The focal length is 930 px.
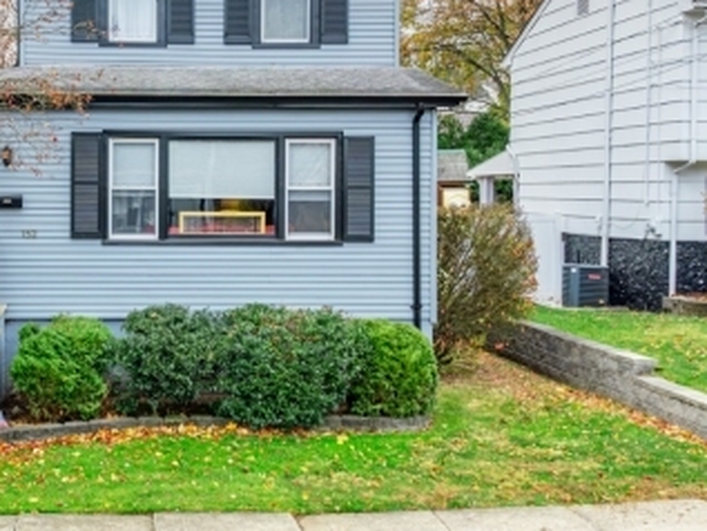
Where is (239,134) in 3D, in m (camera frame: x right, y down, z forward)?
(-1.55, -1.77, 12.58)

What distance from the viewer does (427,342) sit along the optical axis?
1222cm

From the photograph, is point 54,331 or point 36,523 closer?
point 36,523

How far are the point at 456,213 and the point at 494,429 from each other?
14.2ft

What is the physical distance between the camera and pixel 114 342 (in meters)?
11.5

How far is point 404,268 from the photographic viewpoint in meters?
13.3

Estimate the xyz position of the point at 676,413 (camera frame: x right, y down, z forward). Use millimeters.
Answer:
(3572, 1666, 12014)

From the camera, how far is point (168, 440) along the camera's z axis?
10.7 meters

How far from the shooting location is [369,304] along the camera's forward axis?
13186 millimetres

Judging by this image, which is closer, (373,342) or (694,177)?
(373,342)

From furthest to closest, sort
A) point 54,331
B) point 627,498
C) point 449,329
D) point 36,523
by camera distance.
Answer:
point 449,329 → point 54,331 → point 627,498 → point 36,523

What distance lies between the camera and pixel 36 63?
12.4 meters

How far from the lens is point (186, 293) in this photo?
1252cm

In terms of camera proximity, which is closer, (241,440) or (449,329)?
(241,440)

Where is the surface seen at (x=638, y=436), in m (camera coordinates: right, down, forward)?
(3.04, 1.86, 11.55)

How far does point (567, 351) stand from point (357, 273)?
3650 mm

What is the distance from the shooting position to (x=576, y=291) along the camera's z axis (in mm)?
20929

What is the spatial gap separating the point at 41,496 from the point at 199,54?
22.9ft

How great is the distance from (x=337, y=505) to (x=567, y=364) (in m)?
6.99

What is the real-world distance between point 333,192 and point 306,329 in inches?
90.8

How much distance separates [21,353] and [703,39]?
14.5 meters

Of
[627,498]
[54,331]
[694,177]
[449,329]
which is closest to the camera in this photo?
[627,498]

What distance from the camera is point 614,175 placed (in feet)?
69.2
